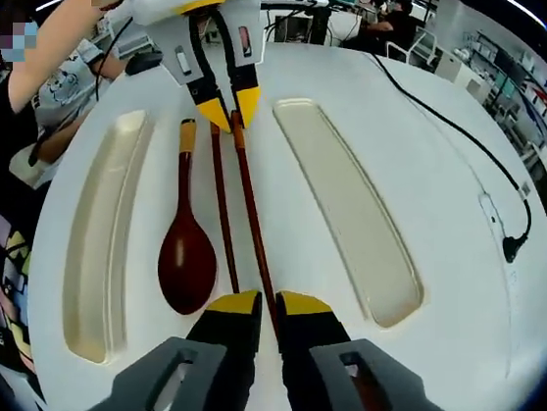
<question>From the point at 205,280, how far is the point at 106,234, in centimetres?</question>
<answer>10.3 centimetres</answer>
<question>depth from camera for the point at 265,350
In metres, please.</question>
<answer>0.104 metres</answer>
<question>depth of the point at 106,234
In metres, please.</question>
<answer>0.131 metres</answer>
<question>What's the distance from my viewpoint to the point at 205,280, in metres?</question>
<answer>0.113 metres</answer>
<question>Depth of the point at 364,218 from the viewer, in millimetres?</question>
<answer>153 millimetres</answer>
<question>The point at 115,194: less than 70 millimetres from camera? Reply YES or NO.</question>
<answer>NO</answer>
